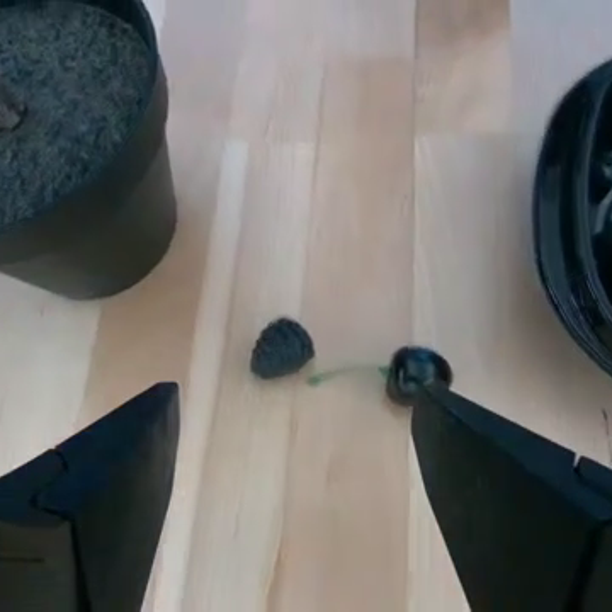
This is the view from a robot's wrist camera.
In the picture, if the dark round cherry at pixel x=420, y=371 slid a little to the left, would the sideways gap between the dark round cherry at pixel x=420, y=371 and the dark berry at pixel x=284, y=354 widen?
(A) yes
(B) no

B

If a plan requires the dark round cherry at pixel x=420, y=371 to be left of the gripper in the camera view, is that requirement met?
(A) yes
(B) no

B

